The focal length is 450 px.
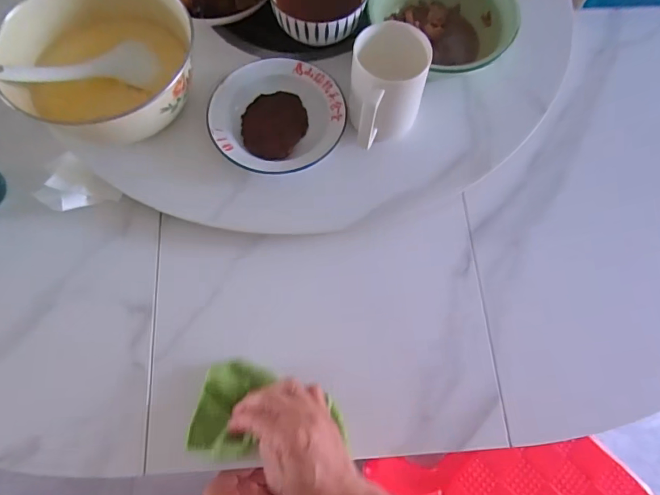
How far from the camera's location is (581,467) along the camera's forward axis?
0.737 meters

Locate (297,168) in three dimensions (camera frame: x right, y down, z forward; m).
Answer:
(-0.036, -0.089, 0.502)

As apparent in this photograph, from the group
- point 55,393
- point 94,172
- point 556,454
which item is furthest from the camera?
point 556,454

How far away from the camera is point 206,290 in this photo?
49.2 centimetres

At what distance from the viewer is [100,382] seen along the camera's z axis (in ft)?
1.512

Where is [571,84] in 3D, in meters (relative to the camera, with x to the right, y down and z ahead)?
(0.310, -0.209, 0.574)

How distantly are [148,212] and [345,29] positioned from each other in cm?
31.5

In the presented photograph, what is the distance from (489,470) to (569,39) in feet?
2.170

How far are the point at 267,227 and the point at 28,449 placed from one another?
1.060 ft

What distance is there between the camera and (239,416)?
16.65 inches

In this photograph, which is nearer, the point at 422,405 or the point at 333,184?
the point at 422,405

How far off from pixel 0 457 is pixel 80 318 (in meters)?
0.146

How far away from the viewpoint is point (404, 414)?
0.459 metres

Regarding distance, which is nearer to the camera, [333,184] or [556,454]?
[333,184]

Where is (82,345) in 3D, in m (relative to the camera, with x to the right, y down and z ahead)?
(-0.263, 0.104, 0.473)

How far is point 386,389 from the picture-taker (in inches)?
18.52

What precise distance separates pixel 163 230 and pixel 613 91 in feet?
2.089

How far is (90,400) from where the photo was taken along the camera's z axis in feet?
1.498

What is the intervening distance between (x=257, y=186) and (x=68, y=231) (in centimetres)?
22.1

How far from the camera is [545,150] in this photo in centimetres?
55.7

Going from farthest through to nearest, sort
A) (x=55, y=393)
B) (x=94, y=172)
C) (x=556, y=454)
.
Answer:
(x=556, y=454), (x=94, y=172), (x=55, y=393)

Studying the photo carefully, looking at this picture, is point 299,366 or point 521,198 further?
point 521,198

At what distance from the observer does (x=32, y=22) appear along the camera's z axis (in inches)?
18.94
